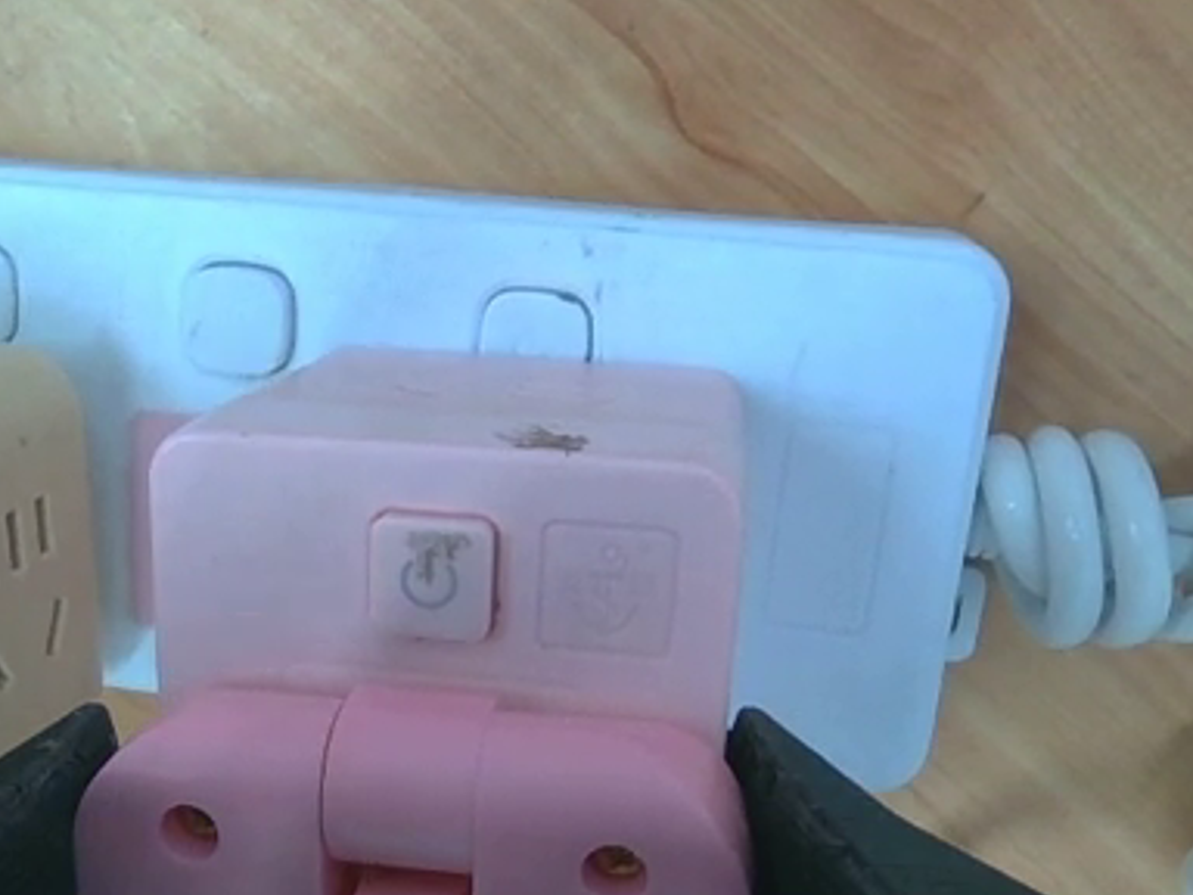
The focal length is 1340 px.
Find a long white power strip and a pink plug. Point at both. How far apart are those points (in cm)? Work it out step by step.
Long white power strip: pixel (175, 281), depth ≈ 18.6 cm
Pink plug: pixel (411, 831), depth ≈ 11.9 cm
Offset in the image plane ≈ 7.3 cm
Depth offset = 18.6 − 11.9 = 6.7 cm
Distance = √(offset in the image plane² + depth offset²) = √(7.3² + 6.7²) = 9.9 cm
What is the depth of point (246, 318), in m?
0.186
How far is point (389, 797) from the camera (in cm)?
11.9
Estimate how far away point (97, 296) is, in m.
0.189
